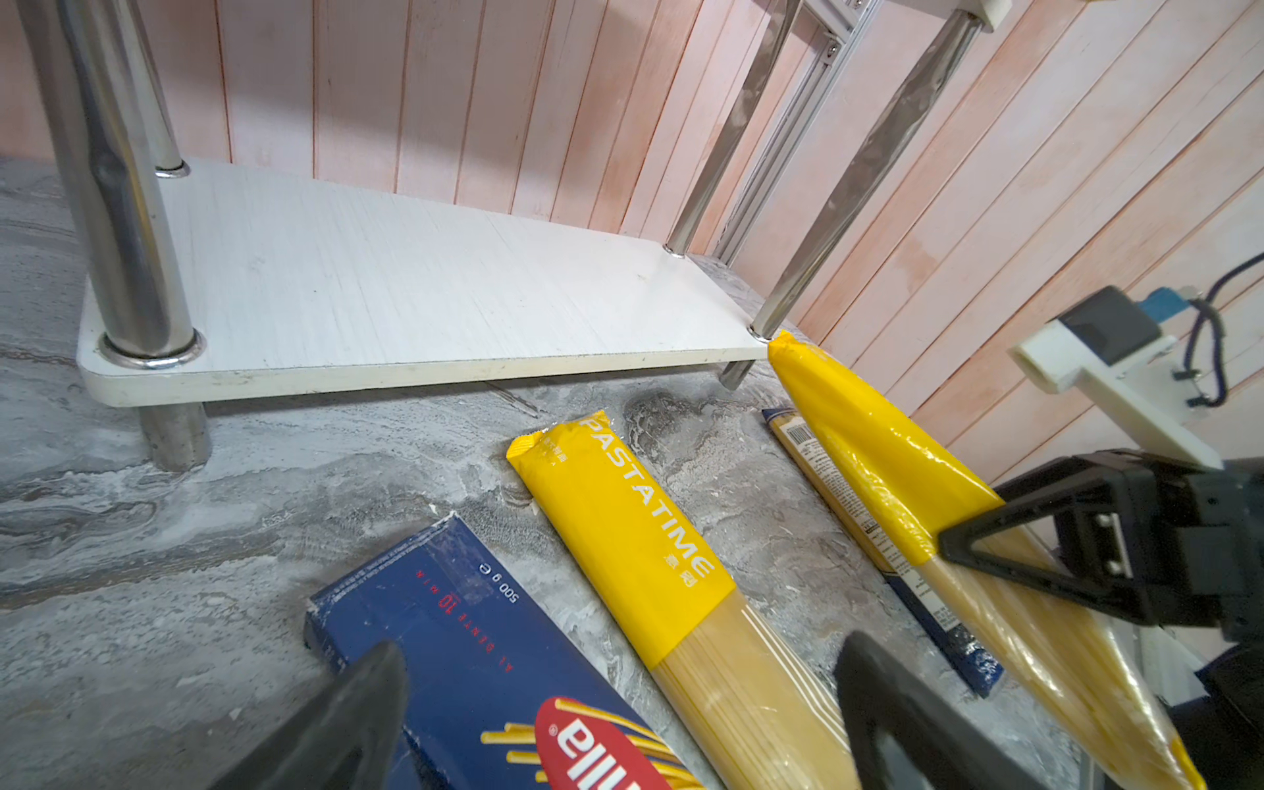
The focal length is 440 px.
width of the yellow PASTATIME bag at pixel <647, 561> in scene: 72 mm
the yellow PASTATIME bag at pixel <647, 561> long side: 146 mm
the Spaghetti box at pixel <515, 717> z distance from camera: 168 mm
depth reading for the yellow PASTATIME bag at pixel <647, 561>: 259 mm
